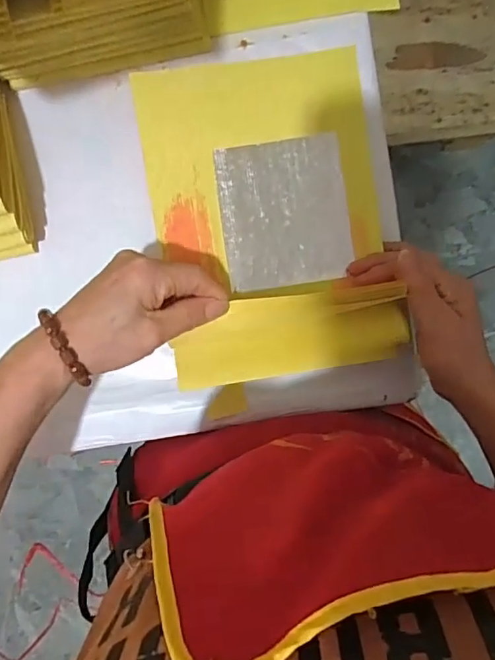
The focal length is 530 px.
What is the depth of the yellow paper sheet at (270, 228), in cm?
36.4
